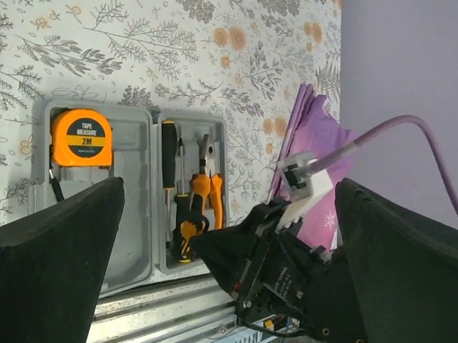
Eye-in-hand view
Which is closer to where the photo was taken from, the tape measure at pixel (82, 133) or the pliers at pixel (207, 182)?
the tape measure

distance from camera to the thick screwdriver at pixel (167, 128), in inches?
approximately 16.7 in

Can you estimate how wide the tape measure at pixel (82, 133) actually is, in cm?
approximately 5.7 cm

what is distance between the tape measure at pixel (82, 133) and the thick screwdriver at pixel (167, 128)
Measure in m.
approximately 0.105 m

